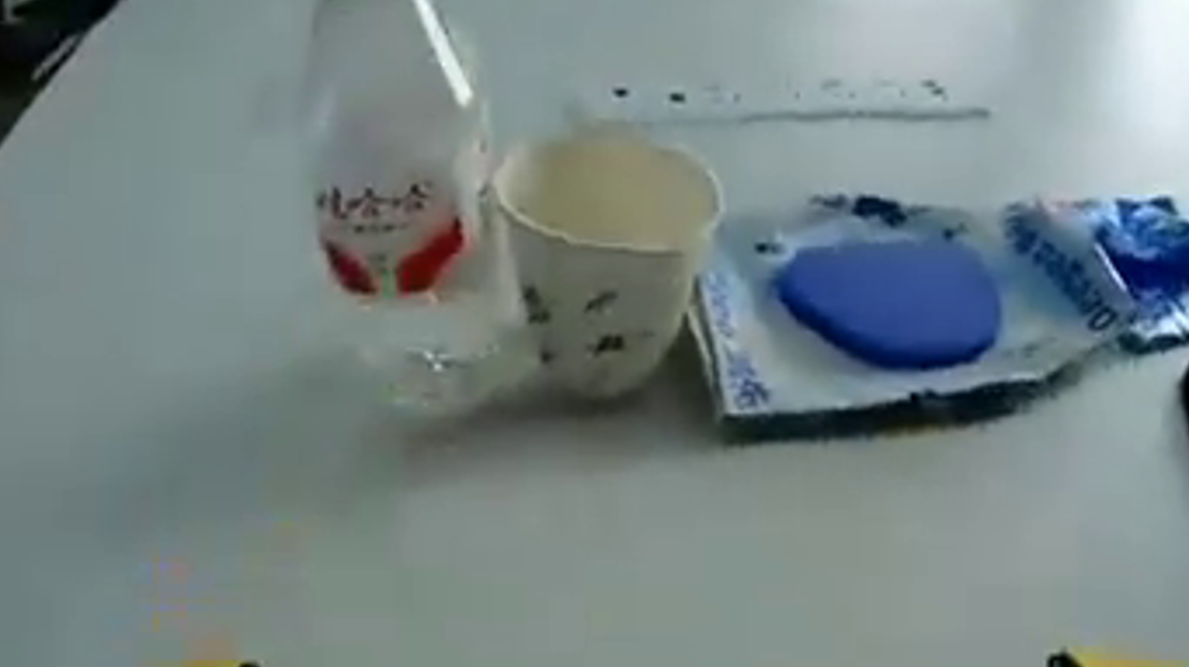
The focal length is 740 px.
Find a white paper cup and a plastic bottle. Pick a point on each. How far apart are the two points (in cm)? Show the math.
White paper cup: pixel (606, 213), depth ≈ 26.3 cm
Plastic bottle: pixel (391, 102), depth ≈ 17.3 cm
Difference in the image plane ≈ 5.2 cm
Depth difference = 26.3 − 17.3 = 9.0 cm
Straight-line distance = √(difference in the image plane² + depth difference²) = √(5.2² + 9.0²) = 10.4 cm
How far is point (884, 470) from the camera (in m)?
0.26
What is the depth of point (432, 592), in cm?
21.4
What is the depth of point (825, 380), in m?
0.27
